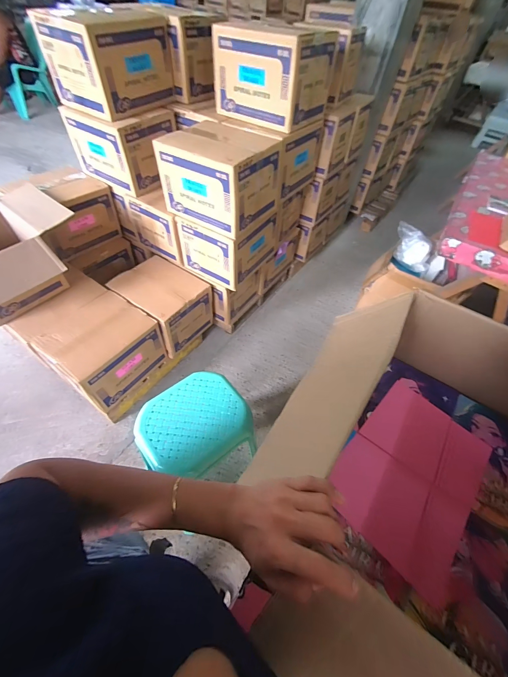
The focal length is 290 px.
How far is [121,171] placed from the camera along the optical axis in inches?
58.51

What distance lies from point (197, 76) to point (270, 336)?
1474mm

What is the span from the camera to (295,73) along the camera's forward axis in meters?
1.169

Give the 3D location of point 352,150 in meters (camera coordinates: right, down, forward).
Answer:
(0.678, -1.296, 2.004)

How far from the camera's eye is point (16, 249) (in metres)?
1.212

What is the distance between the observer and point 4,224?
4.985ft

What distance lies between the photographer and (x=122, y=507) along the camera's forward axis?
0.311 m

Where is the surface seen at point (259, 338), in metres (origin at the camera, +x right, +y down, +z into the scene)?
(0.035, -0.001, 1.914)

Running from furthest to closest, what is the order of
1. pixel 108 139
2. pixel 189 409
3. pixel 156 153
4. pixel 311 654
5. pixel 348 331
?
pixel 108 139, pixel 156 153, pixel 189 409, pixel 348 331, pixel 311 654

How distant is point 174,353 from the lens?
1616mm

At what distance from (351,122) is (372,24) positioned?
0.714 meters

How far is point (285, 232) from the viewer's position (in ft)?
6.060

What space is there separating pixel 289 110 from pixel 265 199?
369mm

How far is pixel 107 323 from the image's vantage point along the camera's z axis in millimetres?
1369

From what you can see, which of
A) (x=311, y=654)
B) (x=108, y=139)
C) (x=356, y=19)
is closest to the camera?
(x=311, y=654)

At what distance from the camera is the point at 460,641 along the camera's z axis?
0.362m

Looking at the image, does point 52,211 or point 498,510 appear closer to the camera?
point 498,510

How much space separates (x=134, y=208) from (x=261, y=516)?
168.4cm

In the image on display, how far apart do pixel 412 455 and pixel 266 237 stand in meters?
1.336

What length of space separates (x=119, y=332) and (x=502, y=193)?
216.8 cm

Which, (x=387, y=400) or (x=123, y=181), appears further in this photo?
(x=123, y=181)

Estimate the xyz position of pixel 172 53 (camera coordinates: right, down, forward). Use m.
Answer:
(-0.402, -1.412, 1.442)
